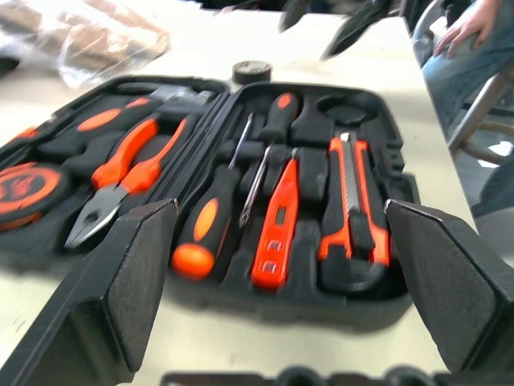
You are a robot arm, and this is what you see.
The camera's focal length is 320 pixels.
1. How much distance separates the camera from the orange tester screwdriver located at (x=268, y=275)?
Looks like 16 cm.
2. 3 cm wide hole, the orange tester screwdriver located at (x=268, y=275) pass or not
Yes.
